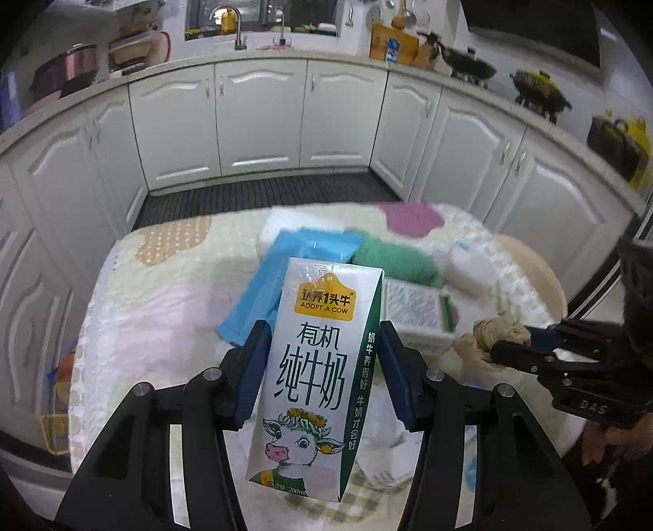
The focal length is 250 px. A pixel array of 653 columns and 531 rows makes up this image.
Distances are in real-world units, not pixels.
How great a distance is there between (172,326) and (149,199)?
4.535 ft

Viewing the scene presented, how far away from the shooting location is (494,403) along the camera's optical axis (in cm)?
6.1

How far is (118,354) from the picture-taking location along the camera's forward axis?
0.167 metres

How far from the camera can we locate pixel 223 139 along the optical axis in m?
1.124

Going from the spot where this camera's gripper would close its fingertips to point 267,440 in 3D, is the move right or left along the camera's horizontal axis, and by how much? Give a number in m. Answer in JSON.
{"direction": "left", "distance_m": 0.025}

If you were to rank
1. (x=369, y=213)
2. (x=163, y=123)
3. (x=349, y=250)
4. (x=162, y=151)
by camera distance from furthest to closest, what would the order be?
(x=162, y=151) → (x=163, y=123) → (x=369, y=213) → (x=349, y=250)

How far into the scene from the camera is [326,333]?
11.0 centimetres

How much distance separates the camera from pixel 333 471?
84mm

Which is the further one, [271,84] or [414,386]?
[271,84]

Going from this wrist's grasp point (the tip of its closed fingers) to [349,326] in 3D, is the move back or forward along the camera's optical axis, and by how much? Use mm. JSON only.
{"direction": "back", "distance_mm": 20}

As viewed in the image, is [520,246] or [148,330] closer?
[148,330]

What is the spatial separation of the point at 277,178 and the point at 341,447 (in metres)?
1.463

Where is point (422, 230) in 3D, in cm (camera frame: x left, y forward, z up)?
(-13.8, 33.0, 5.2)

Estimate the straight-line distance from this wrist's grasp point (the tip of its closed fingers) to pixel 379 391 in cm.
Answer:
9.0

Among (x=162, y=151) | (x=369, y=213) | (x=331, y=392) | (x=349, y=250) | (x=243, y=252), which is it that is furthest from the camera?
(x=162, y=151)

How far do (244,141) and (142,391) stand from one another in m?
1.368

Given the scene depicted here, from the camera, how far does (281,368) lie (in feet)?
0.351

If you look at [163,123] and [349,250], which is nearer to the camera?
[349,250]

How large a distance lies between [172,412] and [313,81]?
4.555 ft

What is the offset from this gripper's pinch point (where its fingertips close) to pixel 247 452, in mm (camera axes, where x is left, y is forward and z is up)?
(53, 6, -96)

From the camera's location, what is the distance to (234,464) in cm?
12.9

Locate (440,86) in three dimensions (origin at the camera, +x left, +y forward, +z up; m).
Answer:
(-0.504, 0.782, 0.774)

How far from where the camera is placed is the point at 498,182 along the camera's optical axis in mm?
688

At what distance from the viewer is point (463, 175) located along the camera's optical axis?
0.845m

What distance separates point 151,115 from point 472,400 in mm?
1446

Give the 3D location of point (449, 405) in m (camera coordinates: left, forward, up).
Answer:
(-0.039, 0.062, -0.043)

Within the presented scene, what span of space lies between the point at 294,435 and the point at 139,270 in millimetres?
254
